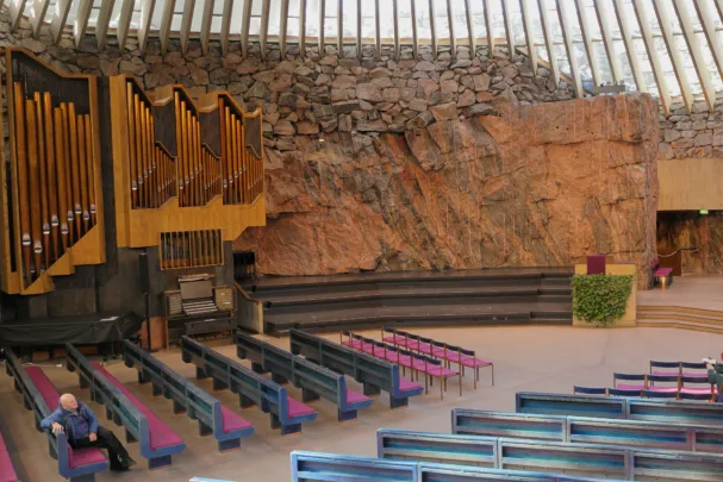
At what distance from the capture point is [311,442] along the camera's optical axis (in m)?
7.05

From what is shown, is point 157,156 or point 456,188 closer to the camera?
point 157,156

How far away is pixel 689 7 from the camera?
14.8 m

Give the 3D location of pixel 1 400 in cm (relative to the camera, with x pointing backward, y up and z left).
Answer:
(-899, -173, 389)

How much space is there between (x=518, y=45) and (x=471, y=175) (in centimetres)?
301

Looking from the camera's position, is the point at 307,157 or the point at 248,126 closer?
the point at 248,126

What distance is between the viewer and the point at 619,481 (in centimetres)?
430

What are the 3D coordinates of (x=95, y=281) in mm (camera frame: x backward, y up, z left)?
(-11473, -563, 3707)

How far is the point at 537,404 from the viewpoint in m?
6.65

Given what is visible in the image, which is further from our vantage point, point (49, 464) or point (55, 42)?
point (55, 42)

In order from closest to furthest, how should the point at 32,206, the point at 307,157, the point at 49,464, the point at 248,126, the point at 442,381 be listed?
the point at 49,464, the point at 442,381, the point at 32,206, the point at 248,126, the point at 307,157

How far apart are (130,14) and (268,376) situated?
7583 mm

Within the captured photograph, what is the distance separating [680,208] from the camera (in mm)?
16709

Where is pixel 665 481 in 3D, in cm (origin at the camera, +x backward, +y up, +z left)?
(-476, -148, -187)

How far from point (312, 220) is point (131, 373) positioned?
20.4ft

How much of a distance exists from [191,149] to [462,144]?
5.88 m

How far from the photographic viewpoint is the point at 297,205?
1563 centimetres

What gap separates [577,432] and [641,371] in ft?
13.5

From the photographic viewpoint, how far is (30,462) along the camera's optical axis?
688 centimetres

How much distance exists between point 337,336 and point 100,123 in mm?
4629

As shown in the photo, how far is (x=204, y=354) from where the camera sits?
30.1 feet

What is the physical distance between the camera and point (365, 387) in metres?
8.33

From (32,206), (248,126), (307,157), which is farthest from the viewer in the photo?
(307,157)
